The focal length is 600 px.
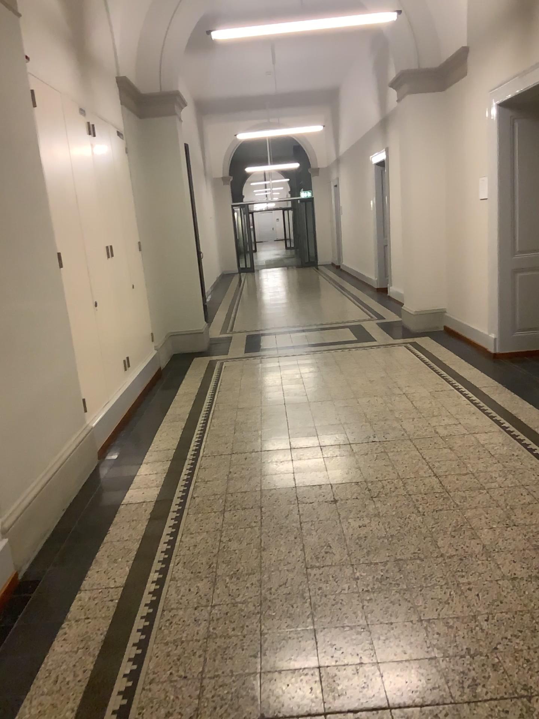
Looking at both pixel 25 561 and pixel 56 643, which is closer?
pixel 56 643

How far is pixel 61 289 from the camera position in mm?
3703

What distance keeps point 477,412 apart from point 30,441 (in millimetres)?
3004

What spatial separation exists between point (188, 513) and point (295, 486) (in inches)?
24.9

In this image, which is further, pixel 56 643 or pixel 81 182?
pixel 81 182

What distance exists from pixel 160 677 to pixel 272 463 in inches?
70.7

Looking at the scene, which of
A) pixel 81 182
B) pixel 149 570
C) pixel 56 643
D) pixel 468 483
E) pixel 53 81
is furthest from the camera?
pixel 81 182

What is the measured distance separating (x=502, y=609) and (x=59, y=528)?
7.28 feet

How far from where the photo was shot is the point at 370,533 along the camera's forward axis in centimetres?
284

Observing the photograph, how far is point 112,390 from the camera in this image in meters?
4.94

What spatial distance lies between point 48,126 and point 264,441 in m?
2.54

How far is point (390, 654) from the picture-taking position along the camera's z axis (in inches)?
81.1

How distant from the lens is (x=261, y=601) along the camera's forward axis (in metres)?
2.40

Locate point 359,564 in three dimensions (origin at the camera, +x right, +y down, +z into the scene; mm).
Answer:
(396, 926, 2596)

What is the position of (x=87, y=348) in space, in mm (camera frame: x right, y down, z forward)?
(-1286, -24, 4230)

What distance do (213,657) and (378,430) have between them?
234 centimetres

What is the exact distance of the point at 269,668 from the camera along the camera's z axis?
2051 mm

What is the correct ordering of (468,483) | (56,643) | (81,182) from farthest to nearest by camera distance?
(81,182) > (468,483) > (56,643)

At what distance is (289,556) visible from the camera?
2707mm

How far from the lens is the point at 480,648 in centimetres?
205

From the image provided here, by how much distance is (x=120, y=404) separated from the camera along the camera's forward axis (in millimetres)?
4934

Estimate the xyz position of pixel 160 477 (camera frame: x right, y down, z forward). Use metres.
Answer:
(-0.67, 0.78, 3.69)

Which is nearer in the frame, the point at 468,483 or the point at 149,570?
the point at 149,570
